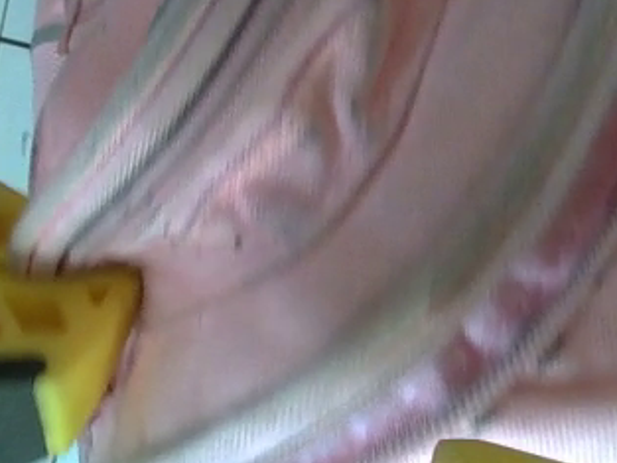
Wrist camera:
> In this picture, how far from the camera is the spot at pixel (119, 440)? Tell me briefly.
Maybe 15.0 centimetres.
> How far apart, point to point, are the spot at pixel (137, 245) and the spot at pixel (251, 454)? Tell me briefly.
They're about 4.1 centimetres apart.
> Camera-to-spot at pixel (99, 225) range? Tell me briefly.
About 13.4 centimetres from the camera.
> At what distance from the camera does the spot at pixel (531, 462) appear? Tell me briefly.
Close to 8.9 centimetres.
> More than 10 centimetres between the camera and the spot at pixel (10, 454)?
yes
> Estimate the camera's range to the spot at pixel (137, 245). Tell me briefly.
Maybe 13.8 centimetres.
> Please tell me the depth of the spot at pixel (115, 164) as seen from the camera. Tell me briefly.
Around 12.5 centimetres.
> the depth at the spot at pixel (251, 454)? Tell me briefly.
The depth is 13.0 centimetres.
